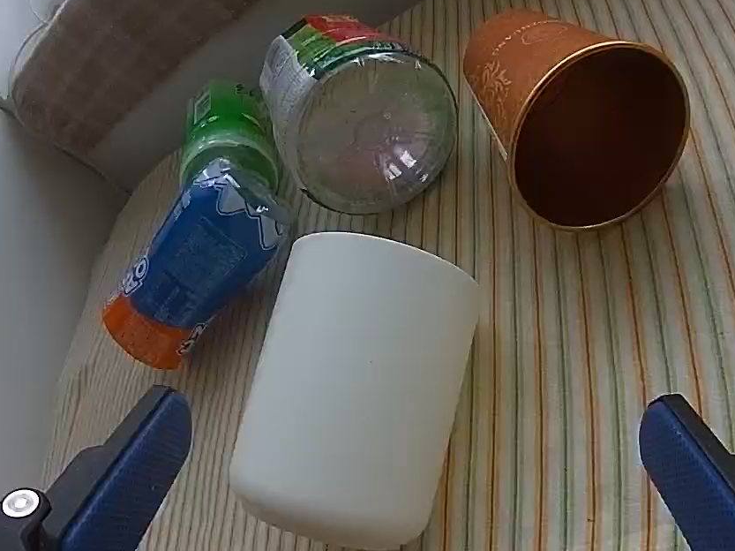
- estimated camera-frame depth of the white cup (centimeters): 16.0
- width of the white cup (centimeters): 6.8
